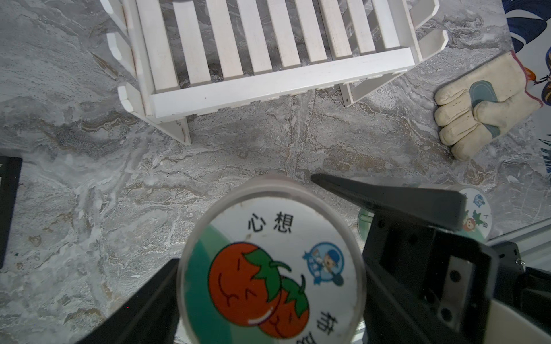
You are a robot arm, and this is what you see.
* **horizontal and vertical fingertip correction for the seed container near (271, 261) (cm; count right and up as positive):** [+0.0, +1.6]
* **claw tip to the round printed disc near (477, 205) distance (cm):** 34.8
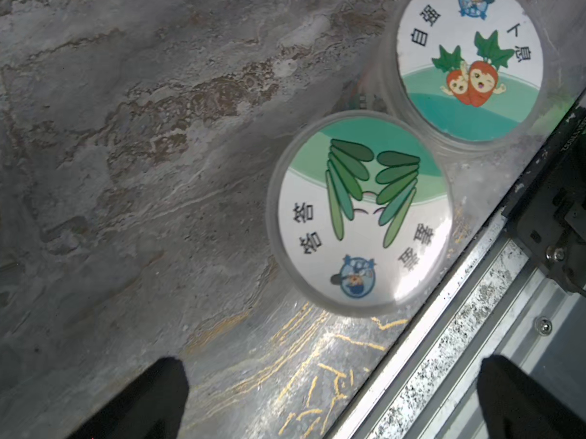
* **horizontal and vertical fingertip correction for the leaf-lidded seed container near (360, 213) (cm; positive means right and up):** [+1.1, +2.0]
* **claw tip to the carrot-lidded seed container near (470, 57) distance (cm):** 13.8
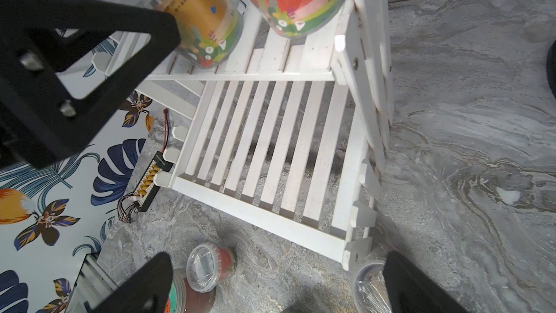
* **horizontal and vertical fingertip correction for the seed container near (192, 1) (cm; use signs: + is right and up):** [-5.6, +9.6]
